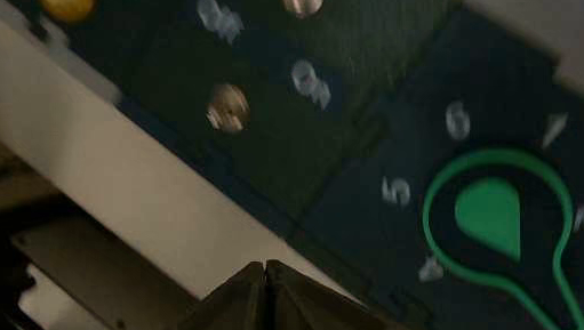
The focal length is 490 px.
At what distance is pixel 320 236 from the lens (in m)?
0.214

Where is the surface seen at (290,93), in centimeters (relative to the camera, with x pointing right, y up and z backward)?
(-0.1, 3.0, -20.9)

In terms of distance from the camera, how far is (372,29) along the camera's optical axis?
19.5 centimetres

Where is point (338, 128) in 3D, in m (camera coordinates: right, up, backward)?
(0.019, 0.015, -0.205)

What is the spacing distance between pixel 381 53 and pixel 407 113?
0.026 m

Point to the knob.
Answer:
[493,217]

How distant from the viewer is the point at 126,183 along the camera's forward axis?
0.330m

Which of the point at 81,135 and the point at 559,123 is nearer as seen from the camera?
the point at 559,123

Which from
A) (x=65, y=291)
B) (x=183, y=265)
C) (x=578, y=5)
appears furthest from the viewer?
(x=65, y=291)

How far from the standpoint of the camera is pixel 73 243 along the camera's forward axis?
50.5cm

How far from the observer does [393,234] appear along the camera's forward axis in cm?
20.5

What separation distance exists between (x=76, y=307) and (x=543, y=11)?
17.81 inches

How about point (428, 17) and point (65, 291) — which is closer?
point (428, 17)

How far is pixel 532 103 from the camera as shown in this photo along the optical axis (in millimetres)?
185

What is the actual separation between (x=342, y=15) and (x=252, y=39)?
0.039 m

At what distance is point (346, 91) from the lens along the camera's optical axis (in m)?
0.202

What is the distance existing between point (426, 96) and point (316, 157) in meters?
0.050

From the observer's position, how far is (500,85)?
186 millimetres
